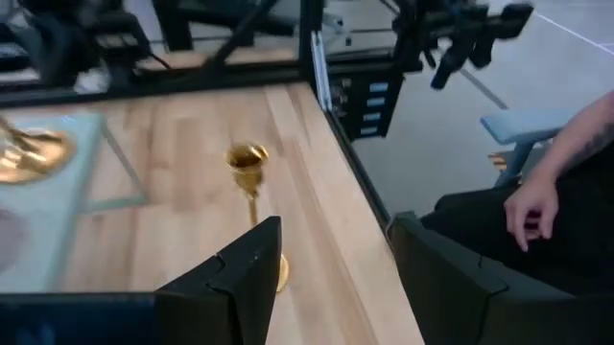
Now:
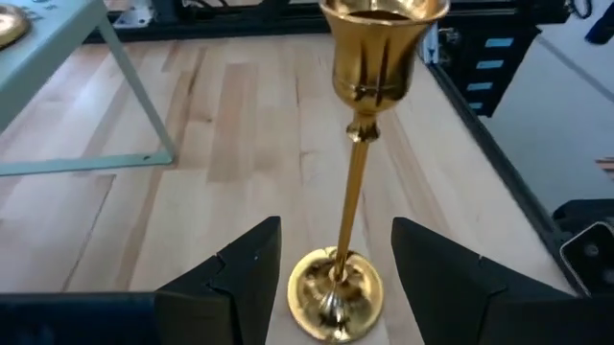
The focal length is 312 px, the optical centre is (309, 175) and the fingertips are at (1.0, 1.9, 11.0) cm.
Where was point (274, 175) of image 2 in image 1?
[220, 205]
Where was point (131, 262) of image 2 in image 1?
[128, 272]
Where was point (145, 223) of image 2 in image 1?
[133, 247]
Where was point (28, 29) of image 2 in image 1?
[75, 150]
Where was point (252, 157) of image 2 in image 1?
[203, 193]
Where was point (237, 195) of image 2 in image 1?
[195, 222]
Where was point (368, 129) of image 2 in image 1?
[254, 193]
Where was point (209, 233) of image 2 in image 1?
[179, 249]
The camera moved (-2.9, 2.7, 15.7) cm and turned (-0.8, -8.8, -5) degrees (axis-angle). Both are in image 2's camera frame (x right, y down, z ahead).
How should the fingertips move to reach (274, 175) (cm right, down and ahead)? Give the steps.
In image 1: (220, 205)
Lens distortion: small
Without the rotation = (220, 205) rotated by (0.8, 8.8, 5) degrees = (268, 194)
Parallax in y = 194 - 175 = 19 px
Pixels from centre = 194 - 175 = 19 px
Depth = (focal length * move down - pixels from centre * move ahead) / parallax = (312 * 2.7 - 19 * 15.7) / 19 = (842.4 - 298.3) / 19 = 544.1 / 19 = 28.6 cm
Right of the camera = (x - centre x) * depth / focal length = (274 - 309) * 28.6 / 312 = -3.2 cm
Down from the camera = (y - centre y) * depth / focal length = (175 - 175) * 28.6 / 312 = 0.0 cm
From the fingertips = (right, down, depth) - fingertips = (-3.2, 0.0, 28.6) - (1.0, 1.9, 11.0) = (-4.2, -1.9, 17.6) cm
Between the fingers? no
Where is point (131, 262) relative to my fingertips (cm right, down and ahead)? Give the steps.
In image 1: (128, 272)
Lens distortion: small
Without the rotation = (128, 272) rotated by (0.8, 8.8, 5) degrees = (181, 247)
Parallax in x = 181 - 131 = 50 px
Pixels from centre = 181 - 309 = -128 px
Depth = (focal length * move right - pixels from centre * move ahead) / parallax = (312 * (-2.9) - (-128) * 15.7) / 50 = (-904.8 - (-2009.6)) / 50 = 1104.8 / 50 = 22.1 cm
Right of the camera ≈ -12.8 cm
Down from the camera ≈ 6.2 cm
From the fingertips = (right, down, depth) - fingertips = (-12.8, 6.2, 22.1) - (1.0, 1.9, 11.0) = (-13.8, 4.3, 11.1) cm
Between the fingers? no
